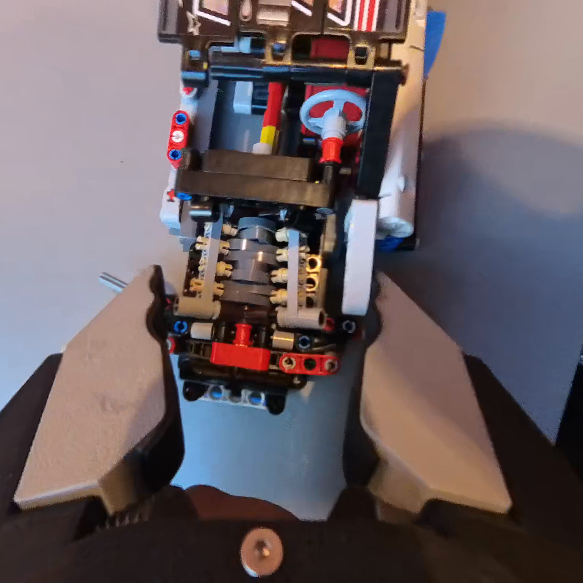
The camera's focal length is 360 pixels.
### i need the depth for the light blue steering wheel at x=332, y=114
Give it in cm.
12.2cm.

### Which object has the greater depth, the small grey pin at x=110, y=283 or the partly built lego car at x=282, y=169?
The small grey pin.

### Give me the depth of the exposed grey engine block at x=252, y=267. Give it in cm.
13.3cm.

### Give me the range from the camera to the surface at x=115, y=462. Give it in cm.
6.2cm.

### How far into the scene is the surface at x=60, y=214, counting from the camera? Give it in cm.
16.8cm.

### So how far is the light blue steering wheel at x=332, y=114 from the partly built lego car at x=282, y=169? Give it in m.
0.025m.

